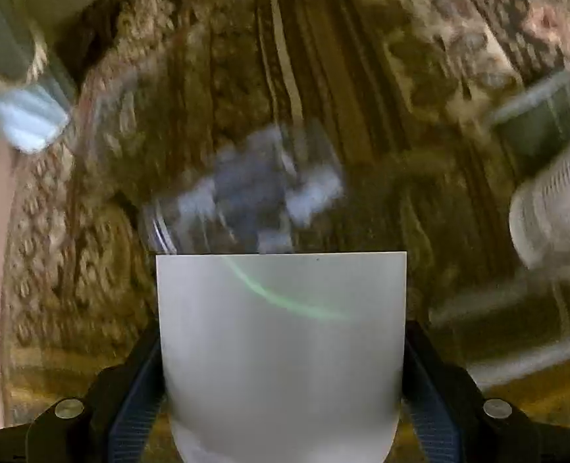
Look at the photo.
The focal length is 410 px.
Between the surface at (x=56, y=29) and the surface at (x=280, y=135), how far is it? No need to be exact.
330mm.
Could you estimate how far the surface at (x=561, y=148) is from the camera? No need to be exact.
211mm.
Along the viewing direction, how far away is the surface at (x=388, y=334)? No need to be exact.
92mm.
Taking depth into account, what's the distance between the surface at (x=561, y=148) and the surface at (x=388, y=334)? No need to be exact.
208mm.
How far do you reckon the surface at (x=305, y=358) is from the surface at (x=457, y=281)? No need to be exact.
186mm.
